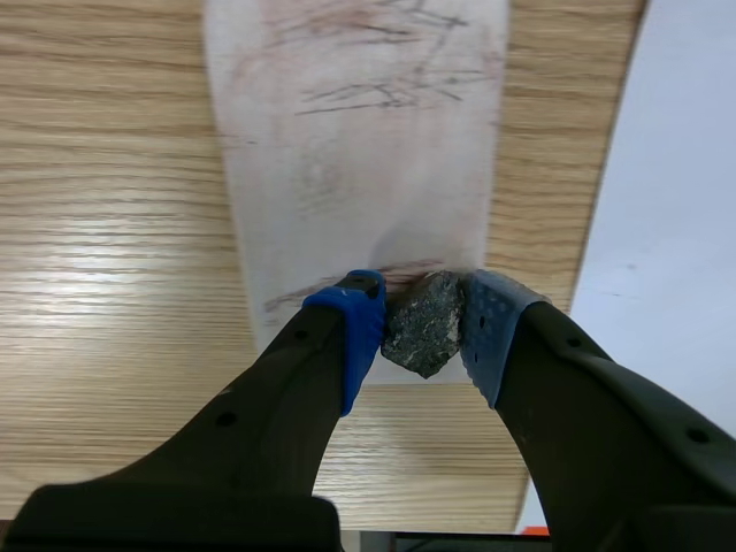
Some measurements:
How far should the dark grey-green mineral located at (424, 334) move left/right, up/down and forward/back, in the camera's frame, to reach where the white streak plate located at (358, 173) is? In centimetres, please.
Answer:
1.8cm to the left / 3.9cm up / 2.8cm back
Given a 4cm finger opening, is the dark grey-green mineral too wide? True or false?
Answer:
false
